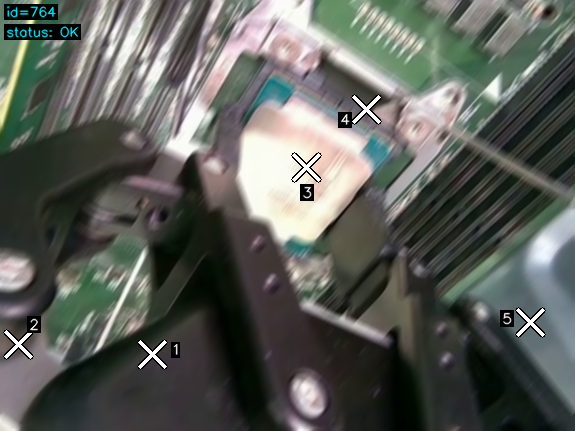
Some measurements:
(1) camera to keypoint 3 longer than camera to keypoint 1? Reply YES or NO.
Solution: YES
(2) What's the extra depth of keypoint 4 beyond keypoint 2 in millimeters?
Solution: 82mm
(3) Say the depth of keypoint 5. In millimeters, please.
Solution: 160mm
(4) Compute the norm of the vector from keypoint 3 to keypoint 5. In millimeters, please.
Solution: 94mm
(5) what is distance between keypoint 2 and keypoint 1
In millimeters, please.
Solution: 18mm
